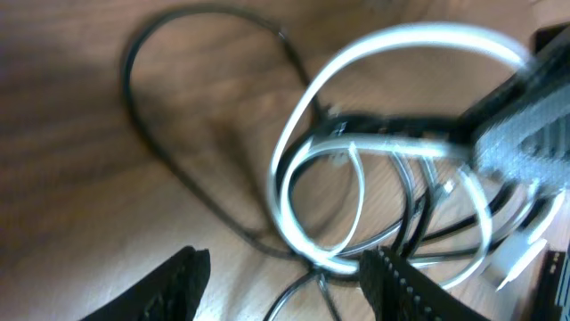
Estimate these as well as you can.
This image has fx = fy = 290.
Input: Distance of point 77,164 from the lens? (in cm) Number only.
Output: 12.6
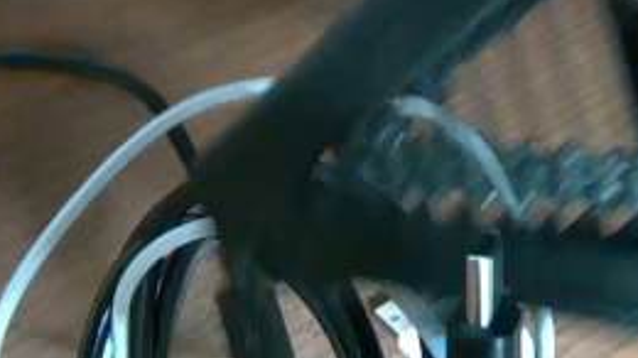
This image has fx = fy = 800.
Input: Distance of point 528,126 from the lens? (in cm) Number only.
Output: 25.7
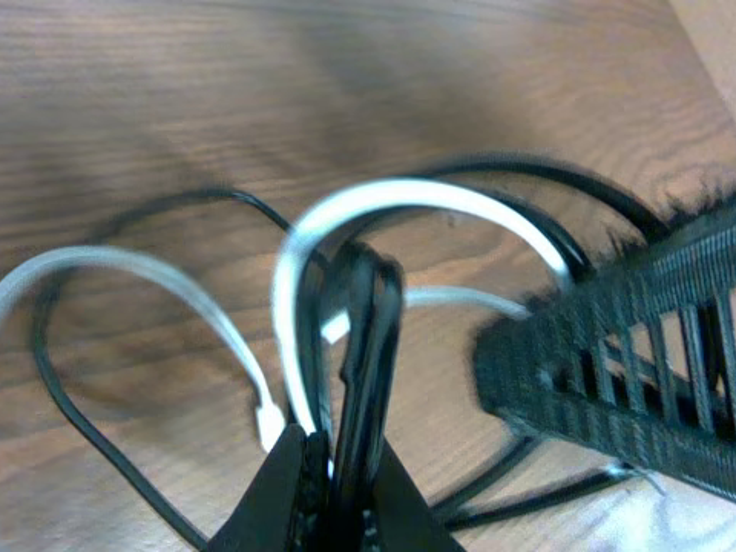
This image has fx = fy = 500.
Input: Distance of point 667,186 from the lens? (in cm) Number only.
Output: 49.3
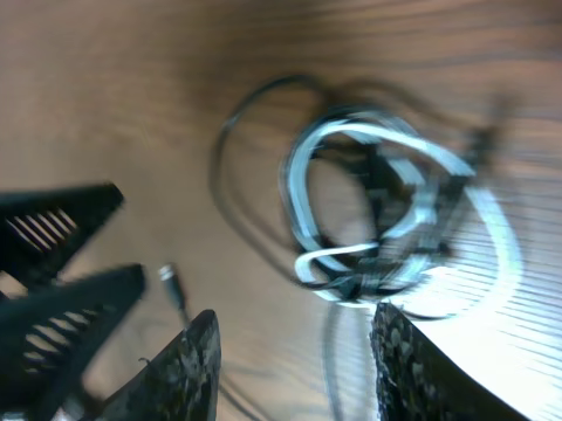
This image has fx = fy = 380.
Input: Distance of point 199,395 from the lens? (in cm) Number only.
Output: 8.5
